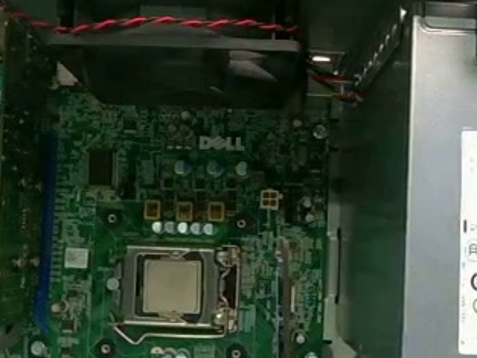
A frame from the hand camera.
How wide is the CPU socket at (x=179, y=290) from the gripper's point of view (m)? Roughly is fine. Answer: Something like 0.06 m.
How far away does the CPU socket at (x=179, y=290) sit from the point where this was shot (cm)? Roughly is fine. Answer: 34 cm from the camera.
